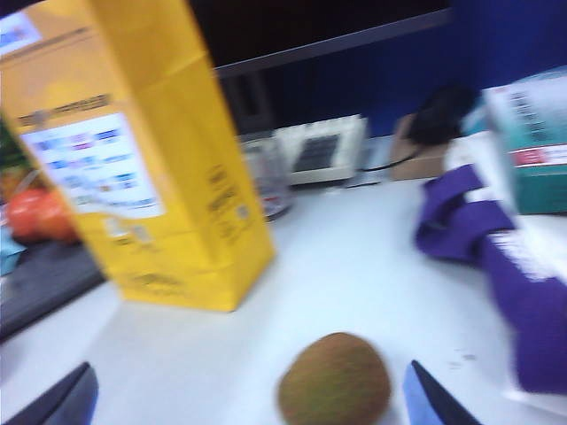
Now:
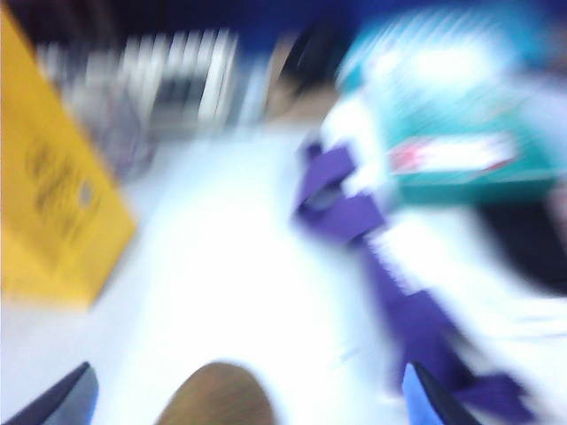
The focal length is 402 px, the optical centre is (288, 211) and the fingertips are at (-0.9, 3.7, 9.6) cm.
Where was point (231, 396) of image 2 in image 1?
[351, 352]
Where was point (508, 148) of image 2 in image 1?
out of view
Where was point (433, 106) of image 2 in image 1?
[560, 115]
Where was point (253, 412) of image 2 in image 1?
[369, 368]
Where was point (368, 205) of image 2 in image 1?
[492, 208]
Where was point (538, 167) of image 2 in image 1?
out of view
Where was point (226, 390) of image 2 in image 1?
[347, 346]
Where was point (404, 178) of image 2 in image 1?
[526, 170]
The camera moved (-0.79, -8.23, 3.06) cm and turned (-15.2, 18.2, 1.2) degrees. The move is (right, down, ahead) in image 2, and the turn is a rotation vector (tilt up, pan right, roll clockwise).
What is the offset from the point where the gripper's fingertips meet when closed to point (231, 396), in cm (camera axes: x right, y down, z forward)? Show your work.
In image 1: (351, 352)
Lens distortion: small
Corrected for the turn = (351, 352) rotated by (15.2, -18.2, -1.2) degrees = (223, 239)
Disparity in y = 239 − 396 = -157 px
Pixels from centre = 239 − 211 = 28 px
Depth = (focal length × move down − pixels from centre × move ahead) ÷ disparity = (402 × (-8.23) − 28 × 3.06) ÷ (-157) = (-3308.46 − 85.68) ÷ (-157) = -3394.14 ÷ (-157) = 21.6 cm
Right of the camera = (x − centre x) × depth ÷ focal length = (231 − 288) × 21.6 ÷ 402 = -3.1 cm
Down from the camera = (y − centre y) × depth ÷ focal length = (396 − 211) × 21.6 ÷ 402 = 9.9 cm
Offset = (right, down, depth) − fingertips = (-3.1, 9.9, 21.6) − (-0.9, 3.7, 9.6) = (-2.2, 6.2, 12.0) cm
Between the fingers? no
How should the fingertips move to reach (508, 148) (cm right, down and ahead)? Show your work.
In image 1: out of view, so can't triangulate
Depth by eye ≈ 26.6 cm
Right of the camera ≈ 14.4 cm
Down from the camera ≈ -4.1 cm
Offset = (right, down, depth) − fingertips = (14.4, -4.1, 26.6) − (-0.9, 3.7, 9.6) = (15.3, -7.8, 17.0) cm
Between the fingers? no
